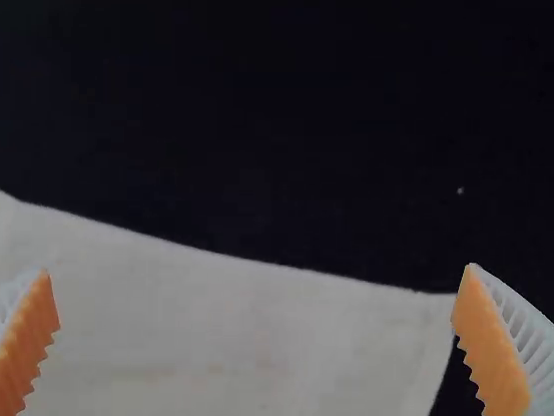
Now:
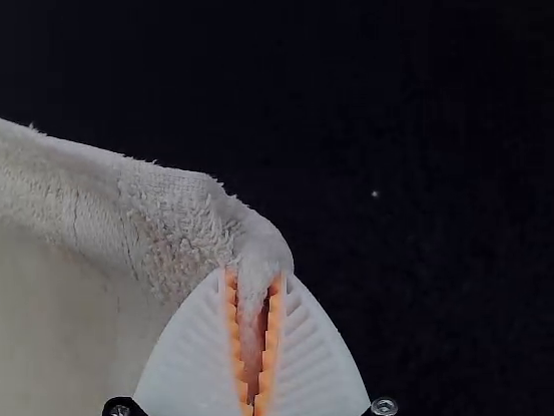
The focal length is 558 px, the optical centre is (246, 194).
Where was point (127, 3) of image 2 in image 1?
[193, 24]
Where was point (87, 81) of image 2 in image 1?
[171, 104]
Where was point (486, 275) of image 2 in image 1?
out of view
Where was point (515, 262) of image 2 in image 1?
out of view
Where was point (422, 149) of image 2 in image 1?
[497, 147]
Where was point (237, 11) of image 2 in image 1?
[307, 27]
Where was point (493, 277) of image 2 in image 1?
out of view
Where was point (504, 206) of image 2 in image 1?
out of view
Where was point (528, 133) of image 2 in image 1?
out of view
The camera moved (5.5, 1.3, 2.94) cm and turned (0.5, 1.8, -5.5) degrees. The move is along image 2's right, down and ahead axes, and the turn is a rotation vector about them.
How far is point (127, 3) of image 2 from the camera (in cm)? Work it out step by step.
In image 1: (193, 24)
Lens distortion: too large to triangulate
Depth by eye: about 44.1 cm
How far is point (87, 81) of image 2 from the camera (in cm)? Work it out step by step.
In image 1: (171, 104)
Lens distortion: too large to triangulate
Depth by eye: about 39.7 cm
